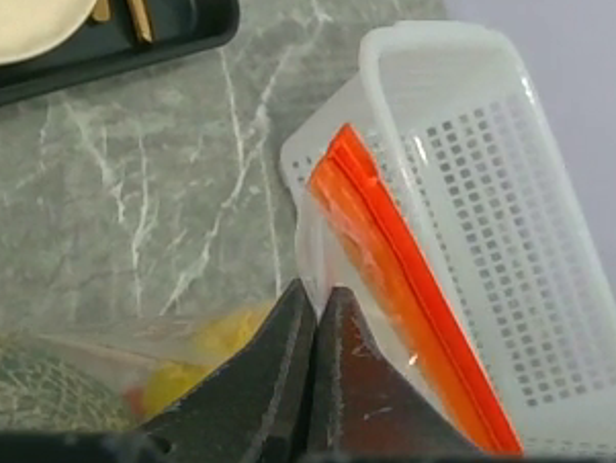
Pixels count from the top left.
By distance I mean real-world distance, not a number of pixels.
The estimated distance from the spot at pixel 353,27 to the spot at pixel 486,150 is 0.148 m.
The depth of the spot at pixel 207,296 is 0.437 m.
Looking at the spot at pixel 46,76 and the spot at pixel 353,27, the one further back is the spot at pixel 353,27.
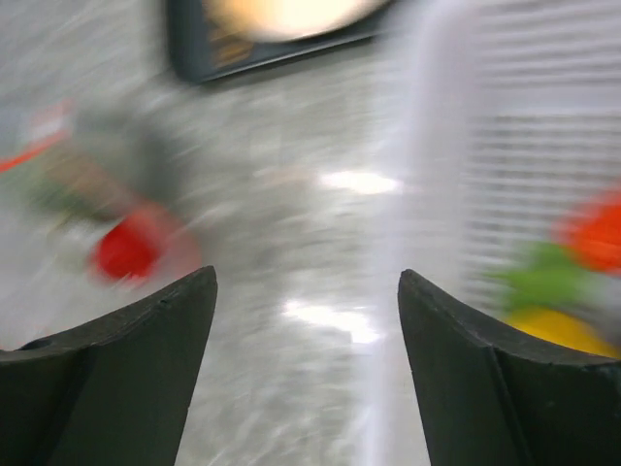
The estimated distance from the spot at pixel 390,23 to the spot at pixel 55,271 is 0.485 m.
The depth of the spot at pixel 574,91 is 0.253 m.
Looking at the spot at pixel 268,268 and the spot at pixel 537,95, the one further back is the spot at pixel 268,268.
